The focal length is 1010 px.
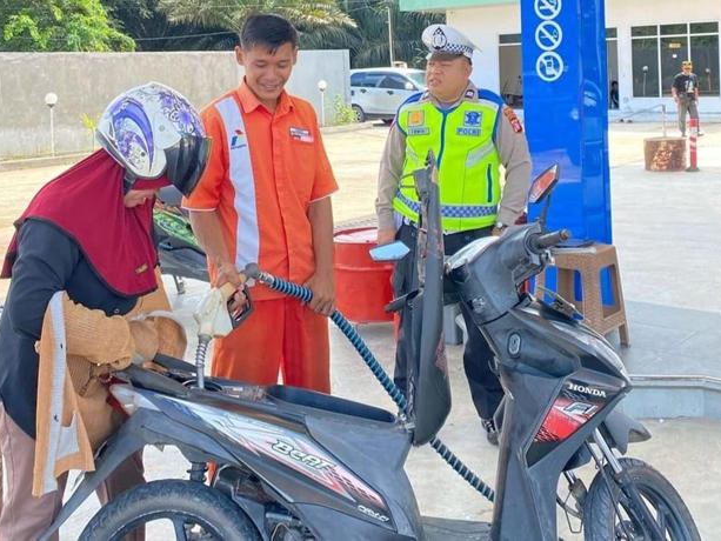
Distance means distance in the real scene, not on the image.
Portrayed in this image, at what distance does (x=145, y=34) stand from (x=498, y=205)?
31553 mm

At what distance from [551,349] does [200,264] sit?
157 inches

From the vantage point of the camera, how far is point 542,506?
277 cm

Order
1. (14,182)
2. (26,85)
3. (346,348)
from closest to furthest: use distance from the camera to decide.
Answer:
(346,348) < (14,182) < (26,85)

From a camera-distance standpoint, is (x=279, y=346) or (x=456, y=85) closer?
(x=279, y=346)

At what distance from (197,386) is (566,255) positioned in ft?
10.2

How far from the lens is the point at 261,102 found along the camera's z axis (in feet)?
11.3

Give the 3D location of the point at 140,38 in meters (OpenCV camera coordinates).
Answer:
(-7.37, -7.78, 33.83)

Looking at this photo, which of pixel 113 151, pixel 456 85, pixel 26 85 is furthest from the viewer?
pixel 26 85

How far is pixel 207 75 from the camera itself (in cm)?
2169

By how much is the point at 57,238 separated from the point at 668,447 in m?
2.91

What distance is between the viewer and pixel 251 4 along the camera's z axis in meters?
29.2

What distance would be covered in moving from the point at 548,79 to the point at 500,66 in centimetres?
2354

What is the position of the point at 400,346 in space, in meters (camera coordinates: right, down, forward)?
(0.18, 0.34, 4.52)

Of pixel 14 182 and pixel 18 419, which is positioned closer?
pixel 18 419

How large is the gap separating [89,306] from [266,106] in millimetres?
1085

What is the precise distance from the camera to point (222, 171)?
135 inches

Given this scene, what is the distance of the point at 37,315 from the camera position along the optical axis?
97.9 inches

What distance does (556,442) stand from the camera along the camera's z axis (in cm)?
276

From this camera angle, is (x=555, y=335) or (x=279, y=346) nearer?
(x=555, y=335)

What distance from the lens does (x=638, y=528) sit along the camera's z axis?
2.78 m

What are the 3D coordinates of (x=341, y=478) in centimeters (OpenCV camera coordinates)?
(-5, 54, 261)

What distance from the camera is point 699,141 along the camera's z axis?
17.8 m
